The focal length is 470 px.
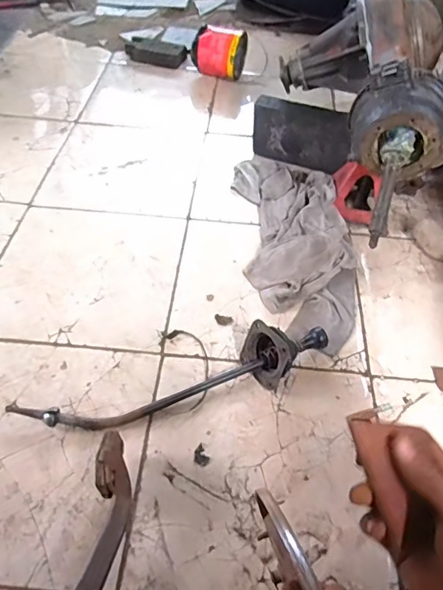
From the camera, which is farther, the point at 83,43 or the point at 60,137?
the point at 83,43

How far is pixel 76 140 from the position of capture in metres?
1.305

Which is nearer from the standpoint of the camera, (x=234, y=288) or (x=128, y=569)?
(x=128, y=569)

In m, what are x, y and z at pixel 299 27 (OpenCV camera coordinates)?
(0.299, -1.022, 1.779)

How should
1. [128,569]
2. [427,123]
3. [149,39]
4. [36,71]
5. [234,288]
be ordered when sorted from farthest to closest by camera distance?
[149,39] > [36,71] > [234,288] > [427,123] > [128,569]

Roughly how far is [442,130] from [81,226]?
0.781 meters

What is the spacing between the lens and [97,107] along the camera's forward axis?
1.404 meters

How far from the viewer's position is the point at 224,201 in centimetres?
119.3

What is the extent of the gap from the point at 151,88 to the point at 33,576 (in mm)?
1354

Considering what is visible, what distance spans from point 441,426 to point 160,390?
50.4 cm

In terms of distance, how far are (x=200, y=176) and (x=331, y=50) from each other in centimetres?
43.5

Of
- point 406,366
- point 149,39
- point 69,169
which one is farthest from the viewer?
point 149,39

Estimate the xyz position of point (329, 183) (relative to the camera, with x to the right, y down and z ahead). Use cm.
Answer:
(26.3, -27.1, 113.6)

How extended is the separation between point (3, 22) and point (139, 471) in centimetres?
166.3

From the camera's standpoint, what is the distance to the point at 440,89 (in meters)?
0.835

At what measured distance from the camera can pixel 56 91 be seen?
1425mm

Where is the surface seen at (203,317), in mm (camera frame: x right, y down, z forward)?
(-37, 46, 960)

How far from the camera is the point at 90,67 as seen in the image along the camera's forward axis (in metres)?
1.518

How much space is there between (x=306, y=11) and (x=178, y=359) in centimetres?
165.9

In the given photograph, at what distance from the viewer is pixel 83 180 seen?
120.3 cm

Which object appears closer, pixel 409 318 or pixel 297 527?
pixel 297 527

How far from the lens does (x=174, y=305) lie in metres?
0.969

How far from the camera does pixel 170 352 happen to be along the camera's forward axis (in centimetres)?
90.3
